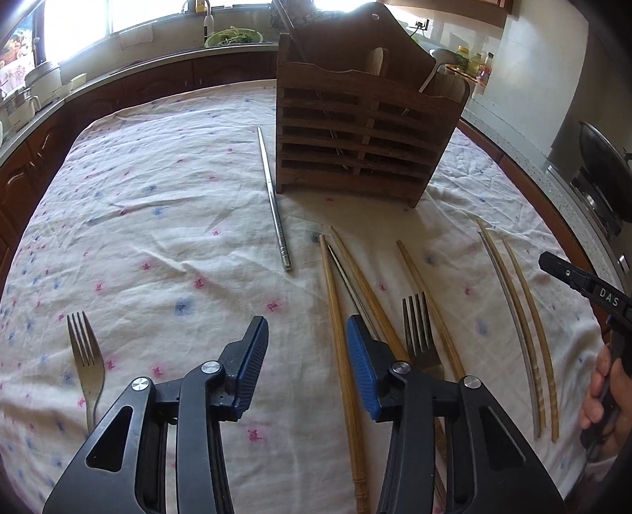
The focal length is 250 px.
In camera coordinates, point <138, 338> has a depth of 4.7 inches.
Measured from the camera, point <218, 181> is 8.4 inches away.
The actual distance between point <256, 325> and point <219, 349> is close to 1.8 inches.
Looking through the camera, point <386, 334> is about 5.8 inches away.
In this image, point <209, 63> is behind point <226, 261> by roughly 23.1 inches.
